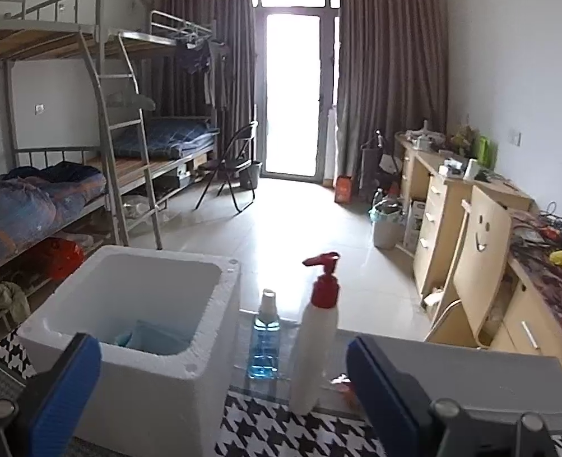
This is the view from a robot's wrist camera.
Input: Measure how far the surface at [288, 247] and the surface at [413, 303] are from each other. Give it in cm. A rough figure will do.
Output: approx 98 centimetres
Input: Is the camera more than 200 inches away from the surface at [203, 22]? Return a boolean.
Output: False
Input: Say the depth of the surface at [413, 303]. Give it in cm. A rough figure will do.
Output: It's 192 centimetres away.
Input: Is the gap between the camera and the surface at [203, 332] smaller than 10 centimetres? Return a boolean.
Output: False
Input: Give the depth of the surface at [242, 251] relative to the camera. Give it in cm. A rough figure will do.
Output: The depth is 234 centimetres.
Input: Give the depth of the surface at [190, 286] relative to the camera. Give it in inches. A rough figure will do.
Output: That's 15 inches.
